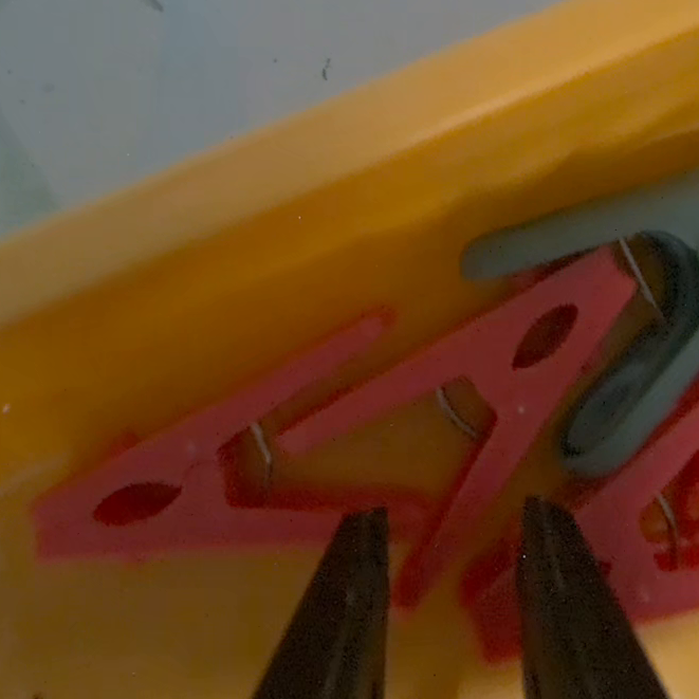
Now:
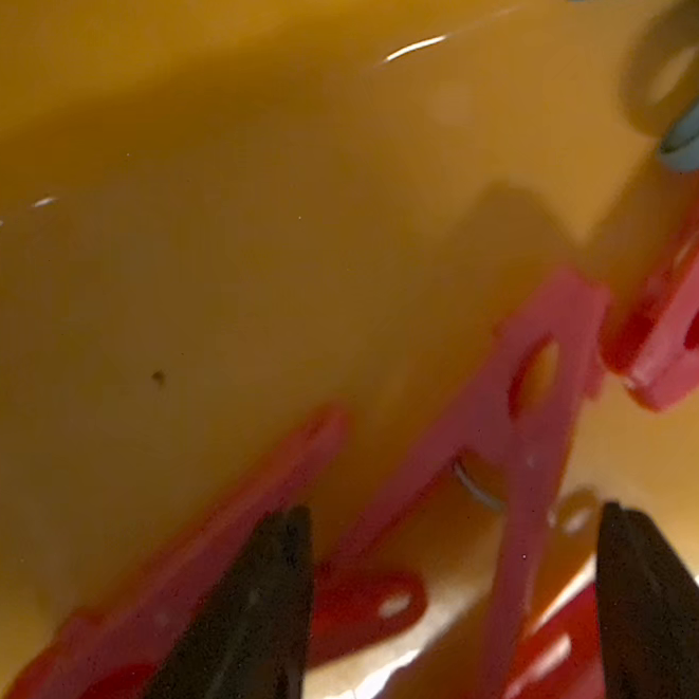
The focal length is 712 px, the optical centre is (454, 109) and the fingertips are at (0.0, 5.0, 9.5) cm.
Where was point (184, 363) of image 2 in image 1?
[63, 685]
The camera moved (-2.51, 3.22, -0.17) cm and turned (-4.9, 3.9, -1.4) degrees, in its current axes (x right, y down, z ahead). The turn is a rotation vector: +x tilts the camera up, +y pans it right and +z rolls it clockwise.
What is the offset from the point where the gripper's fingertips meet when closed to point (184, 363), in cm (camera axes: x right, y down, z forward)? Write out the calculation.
Match in image 1: (63, 685)
Lens distortion: small
Without the rotation = (63, 685) rotated by (4.9, -3.9, 1.4) degrees = (12, 601)
Parallax in y = 601 - 363 = 238 px
Pixels from centre = 601 - 109 = 492 px
Depth = (focal length * move down - pixels from centre * move ahead) / parallax = (712 * 3.22 - 492 * (-0.17)) / 238 = (2292.64 - (-83.64)) / 238 = 2376.28 / 238 = 10.0 cm
Right of the camera ~ -3.8 cm
Down from the camera ~ 3.3 cm
From the fingertips = (right, down, depth) - fingertips = (-3.8, 3.3, 10.0) - (0.0, 5.0, 9.5) = (-3.8, -1.7, 0.5) cm
Would closing now pinch that exact spot? maybe
